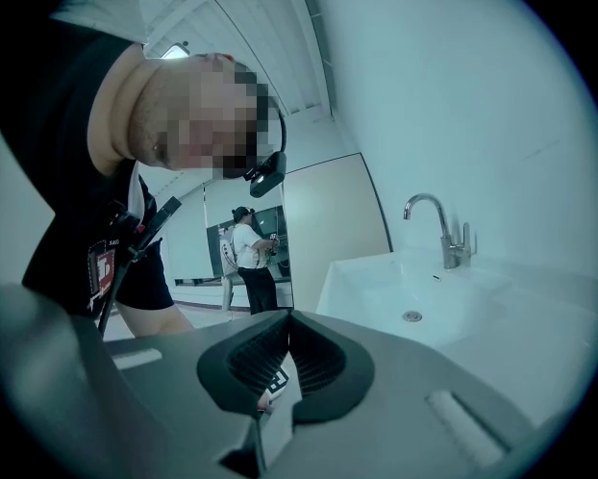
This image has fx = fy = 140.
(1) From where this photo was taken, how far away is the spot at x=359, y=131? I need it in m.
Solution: 1.146m
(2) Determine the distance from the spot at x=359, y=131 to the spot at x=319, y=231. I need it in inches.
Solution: 41.4in
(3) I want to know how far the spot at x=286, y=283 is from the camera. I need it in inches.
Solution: 86.1in
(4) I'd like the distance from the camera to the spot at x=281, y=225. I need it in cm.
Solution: 232.5cm
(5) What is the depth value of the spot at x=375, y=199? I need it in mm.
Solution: 1205mm
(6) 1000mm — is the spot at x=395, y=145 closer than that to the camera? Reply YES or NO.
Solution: YES
